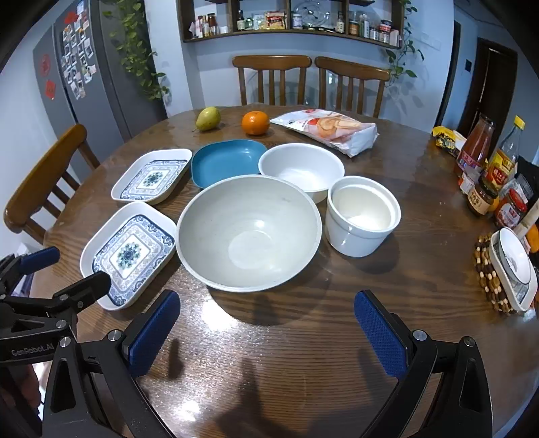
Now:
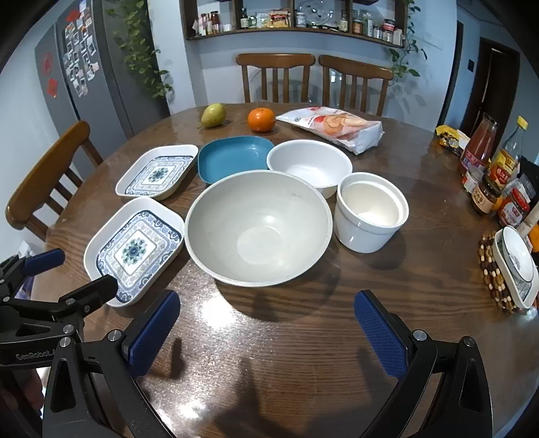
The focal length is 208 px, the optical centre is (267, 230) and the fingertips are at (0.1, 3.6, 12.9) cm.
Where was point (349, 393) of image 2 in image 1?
[338, 397]
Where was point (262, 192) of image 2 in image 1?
[253, 197]
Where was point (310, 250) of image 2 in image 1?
[300, 255]
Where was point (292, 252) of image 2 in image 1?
[283, 256]
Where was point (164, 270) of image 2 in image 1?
[158, 274]
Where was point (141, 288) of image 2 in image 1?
[136, 292]
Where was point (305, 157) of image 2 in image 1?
[297, 161]
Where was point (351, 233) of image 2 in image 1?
[342, 237]
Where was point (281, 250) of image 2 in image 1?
[272, 255]
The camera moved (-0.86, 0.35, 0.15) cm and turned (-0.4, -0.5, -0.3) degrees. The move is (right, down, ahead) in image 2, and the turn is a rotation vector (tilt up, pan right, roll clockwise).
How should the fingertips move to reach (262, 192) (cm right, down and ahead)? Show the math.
Match in image 1: (253, 197)
Lens distortion: small
With the camera's turn undone = (253, 197) rotated by (0.4, 0.5, 0.3) degrees = (255, 195)
Shift in x = 255 - 262 = -7 px, too small to triangulate
Depth ≈ 24.1 cm
Right of the camera = (x - centre x) · depth / focal length = (262 - 267) · 24.1 / 208 = -0.6 cm
Down from the camera = (y - centre y) · depth / focal length = (192 - 230) · 24.1 / 208 = -4.4 cm
From the fingertips = (right, down, depth) - fingertips = (-0.6, -4.4, 24.1) - (0.1, 3.6, 12.9) = (-0.7, -8.0, 11.2) cm
If I closed now, would that point be between the fingertips? no
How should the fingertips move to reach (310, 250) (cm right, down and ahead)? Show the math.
Match in image 1: (300, 255)
Lens distortion: small
With the camera's turn undone = (300, 255) rotated by (0.4, 0.5, 0.3) degrees = (302, 254)
Shift in x = 302 - 310 = -8 px, too small to triangulate
Depth ≈ 19.2 cm
Right of the camera = (x - centre x) · depth / focal length = (310 - 267) · 19.2 / 208 = 4.0 cm
Down from the camera = (y - centre y) · depth / focal length = (250 - 230) · 19.2 / 208 = 1.8 cm
From the fingertips = (right, down, depth) - fingertips = (4.0, 1.8, 19.2) - (0.1, 3.6, 12.9) = (3.9, -1.8, 6.3) cm
If I closed now, would that point be between the fingertips? no
